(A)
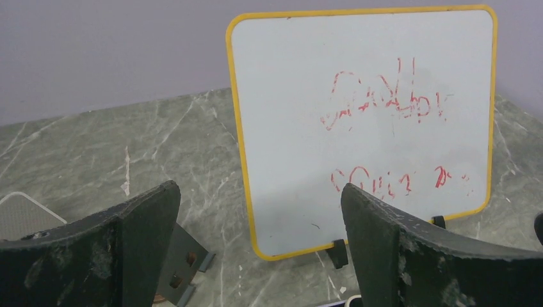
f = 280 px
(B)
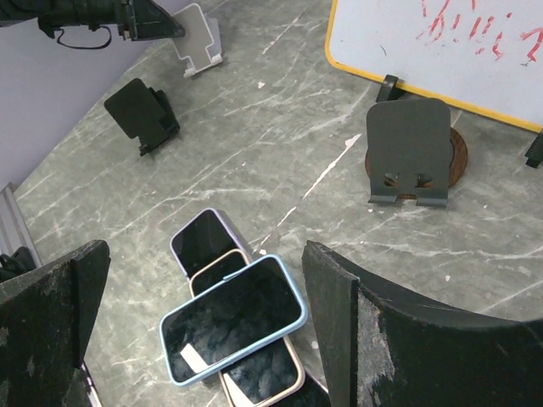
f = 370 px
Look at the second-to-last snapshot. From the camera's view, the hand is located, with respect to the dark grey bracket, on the right.
